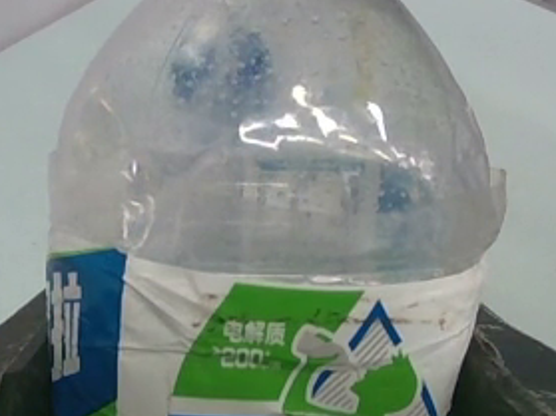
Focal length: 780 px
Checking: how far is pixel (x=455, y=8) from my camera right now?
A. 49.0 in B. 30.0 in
B

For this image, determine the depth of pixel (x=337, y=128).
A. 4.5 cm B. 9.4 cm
B

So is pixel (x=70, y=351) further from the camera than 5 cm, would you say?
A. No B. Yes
B

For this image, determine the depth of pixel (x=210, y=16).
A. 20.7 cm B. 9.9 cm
B

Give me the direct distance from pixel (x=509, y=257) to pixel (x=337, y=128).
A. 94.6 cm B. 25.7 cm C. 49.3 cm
C

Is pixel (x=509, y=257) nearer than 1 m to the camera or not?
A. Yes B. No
A

